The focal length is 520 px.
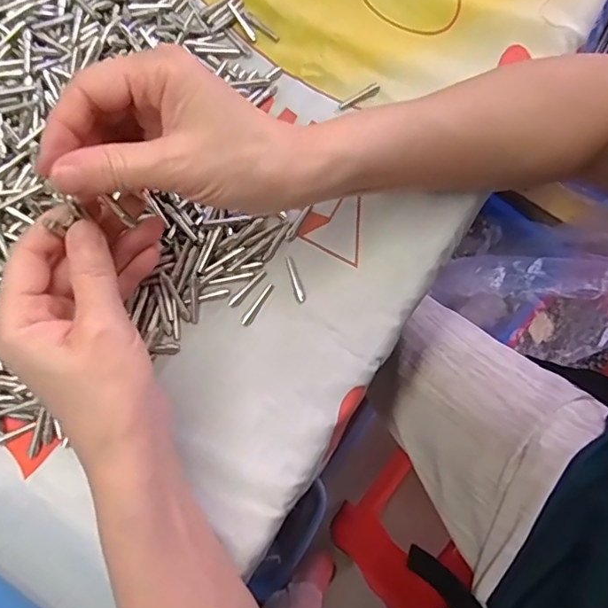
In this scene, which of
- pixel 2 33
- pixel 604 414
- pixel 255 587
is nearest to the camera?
pixel 2 33

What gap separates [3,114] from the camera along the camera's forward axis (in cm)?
29.8

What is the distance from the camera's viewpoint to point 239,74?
33.1 cm

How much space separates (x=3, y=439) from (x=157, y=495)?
132 mm

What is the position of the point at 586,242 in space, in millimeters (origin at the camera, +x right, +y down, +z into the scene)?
(485, -107, 894)

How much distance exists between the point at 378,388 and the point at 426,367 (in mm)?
80

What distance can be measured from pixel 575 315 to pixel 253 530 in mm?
663

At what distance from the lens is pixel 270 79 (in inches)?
12.95

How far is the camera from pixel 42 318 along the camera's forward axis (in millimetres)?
220

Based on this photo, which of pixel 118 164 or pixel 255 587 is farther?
pixel 255 587

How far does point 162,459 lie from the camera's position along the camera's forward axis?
0.777 feet

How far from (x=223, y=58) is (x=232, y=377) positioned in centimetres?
20.6

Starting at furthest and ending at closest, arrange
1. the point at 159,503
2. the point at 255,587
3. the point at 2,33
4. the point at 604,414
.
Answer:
the point at 255,587 > the point at 604,414 > the point at 2,33 > the point at 159,503

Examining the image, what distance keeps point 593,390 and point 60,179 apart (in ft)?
1.608

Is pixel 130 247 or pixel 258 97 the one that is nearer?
pixel 130 247

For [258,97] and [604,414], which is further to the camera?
[604,414]

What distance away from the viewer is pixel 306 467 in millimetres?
295

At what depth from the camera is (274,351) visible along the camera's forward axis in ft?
0.999

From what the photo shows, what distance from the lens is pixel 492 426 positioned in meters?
0.492

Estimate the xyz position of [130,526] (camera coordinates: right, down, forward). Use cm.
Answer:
(-7.3, 9.3, 22.0)

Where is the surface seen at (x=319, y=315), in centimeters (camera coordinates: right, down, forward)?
(0.9, 0.7, 30.7)

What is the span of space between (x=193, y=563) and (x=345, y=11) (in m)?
0.338

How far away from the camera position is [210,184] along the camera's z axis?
21.3 centimetres
